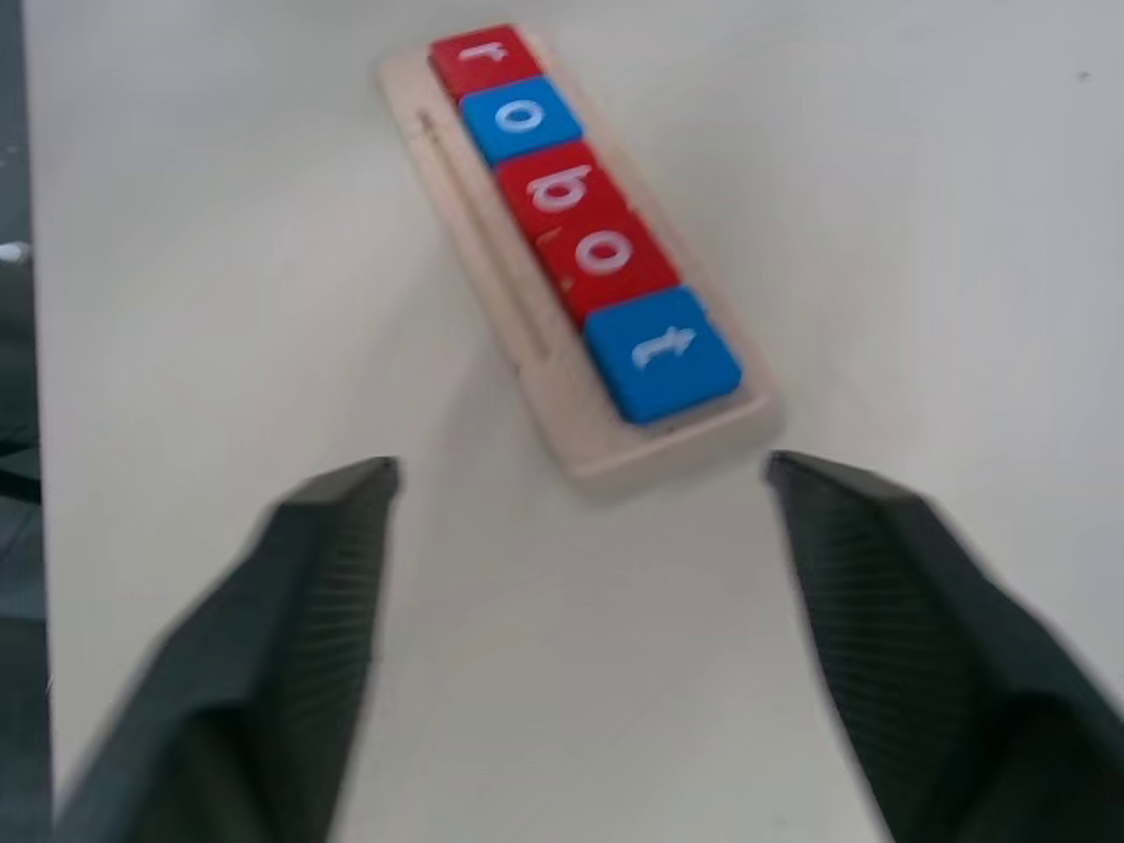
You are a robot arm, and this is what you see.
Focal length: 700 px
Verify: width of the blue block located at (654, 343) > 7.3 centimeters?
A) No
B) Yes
A
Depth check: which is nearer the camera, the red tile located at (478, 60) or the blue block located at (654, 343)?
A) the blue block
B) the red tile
A
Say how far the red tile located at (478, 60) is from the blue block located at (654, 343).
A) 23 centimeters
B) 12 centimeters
B
